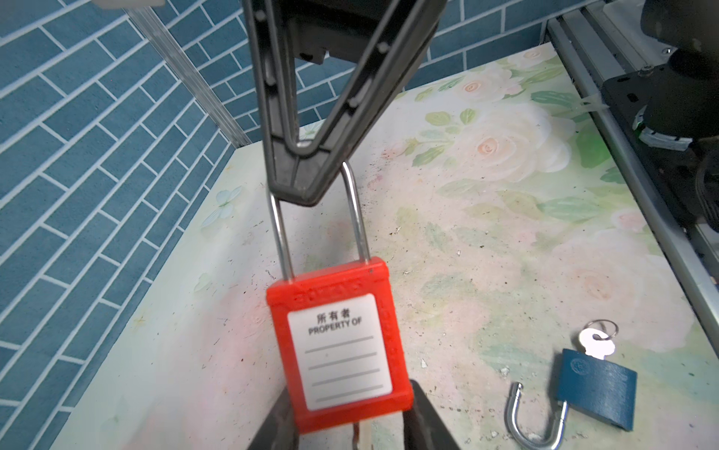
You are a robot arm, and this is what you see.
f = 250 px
measured depth of the blue lock at column 595, row 393 - 6.5 in
measured depth of the red lock at column 338, row 351 - 3.0 in
measured depth of the point at column 285, row 401 - 3.2 in
measured depth of the point at column 306, row 397 - 3.0 in
